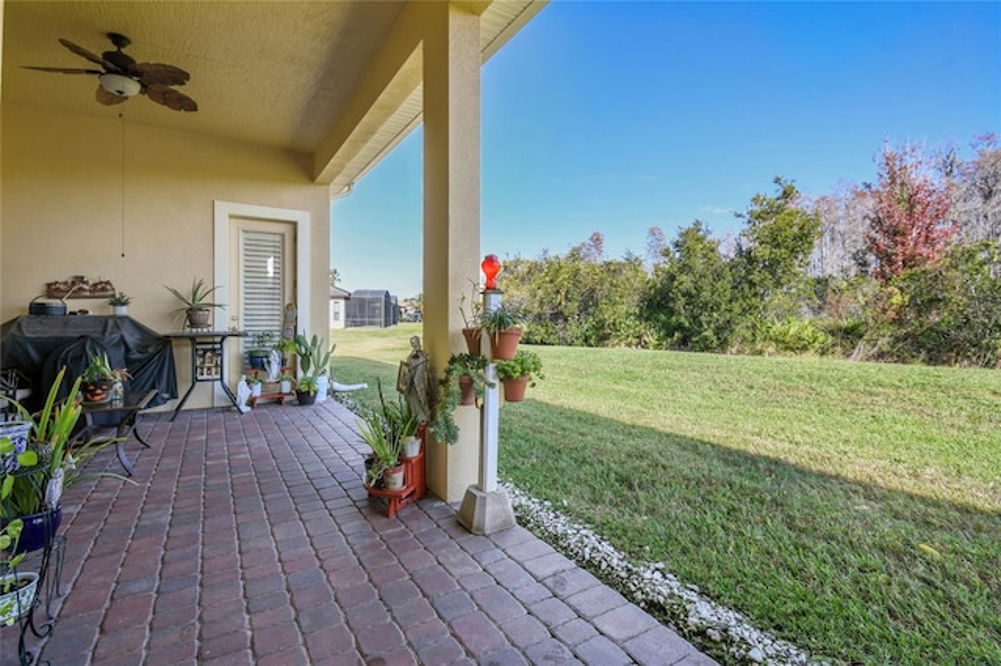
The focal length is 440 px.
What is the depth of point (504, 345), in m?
2.164
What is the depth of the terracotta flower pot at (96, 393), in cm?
305.9
